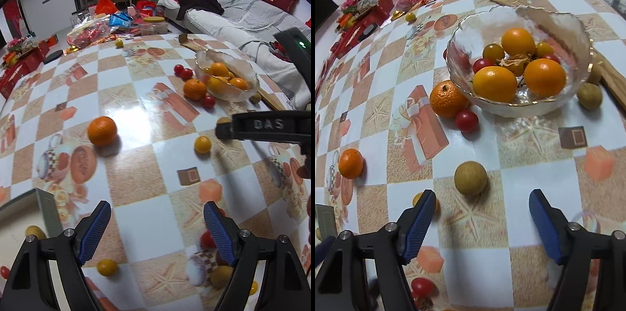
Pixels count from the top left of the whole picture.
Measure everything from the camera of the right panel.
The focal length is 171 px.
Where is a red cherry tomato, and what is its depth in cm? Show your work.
Pixel: (467, 121)
Edges: (457, 128), (477, 116)
Size in pixels = √((477 - 457)² + (128 - 116)²) = 23 px
Actual size ≈ 2.0 cm
Depth = focal length × actual size / size in pixels = 171 × 2.0 / 23 = 14.9 cm
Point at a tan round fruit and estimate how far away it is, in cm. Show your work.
Pixel: (471, 178)
Edges: (471, 160), (471, 196)
Size in pixels = 196 - 160 = 36 px
Actual size ≈ 2.8 cm
Depth = focal length × actual size / size in pixels = 171 × 2.8 / 36 = 13.3 cm
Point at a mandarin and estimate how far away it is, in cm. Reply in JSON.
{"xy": [449, 100], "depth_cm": 14.0}
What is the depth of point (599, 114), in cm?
12.9
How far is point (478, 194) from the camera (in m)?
0.14
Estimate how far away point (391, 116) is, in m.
0.19
